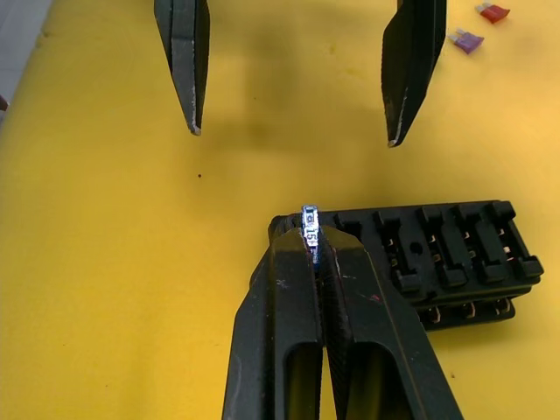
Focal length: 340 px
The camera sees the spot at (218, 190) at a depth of 5.9 in.
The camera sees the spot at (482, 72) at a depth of 8.4 in.
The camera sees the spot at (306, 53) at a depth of 8.0 in.
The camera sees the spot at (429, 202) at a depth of 6.3 in.
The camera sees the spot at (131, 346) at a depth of 4.6 in.
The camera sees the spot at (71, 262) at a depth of 5.0 in.
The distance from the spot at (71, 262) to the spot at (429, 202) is 6.0 in.
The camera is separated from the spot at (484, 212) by 5.2 in.
